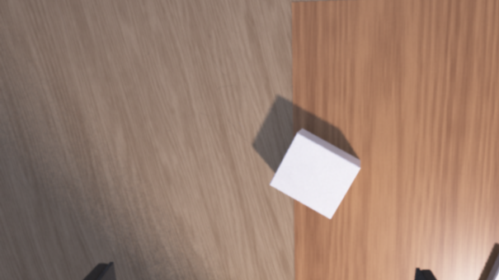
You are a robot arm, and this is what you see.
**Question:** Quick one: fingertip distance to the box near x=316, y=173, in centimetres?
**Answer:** ~20.2 centimetres

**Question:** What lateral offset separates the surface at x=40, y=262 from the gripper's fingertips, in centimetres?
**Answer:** 27.9 centimetres to the left

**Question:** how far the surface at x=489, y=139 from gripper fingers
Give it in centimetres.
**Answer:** ~27.7 centimetres

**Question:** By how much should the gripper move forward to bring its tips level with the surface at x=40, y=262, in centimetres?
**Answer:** ~25.8 centimetres

